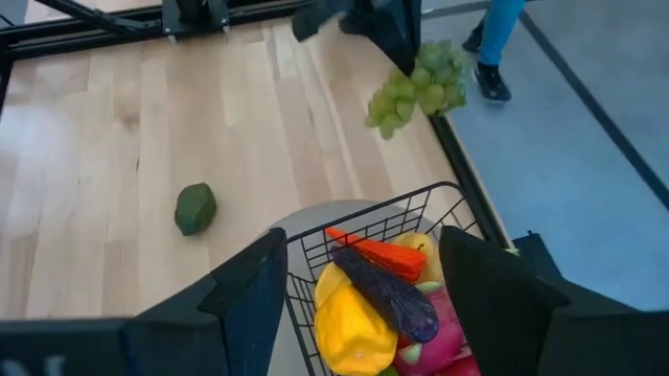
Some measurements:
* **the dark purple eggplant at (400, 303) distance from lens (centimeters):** 30.8
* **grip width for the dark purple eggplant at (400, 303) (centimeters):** 3.6
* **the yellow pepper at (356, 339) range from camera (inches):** 12.2
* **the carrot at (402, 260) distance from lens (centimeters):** 36.8
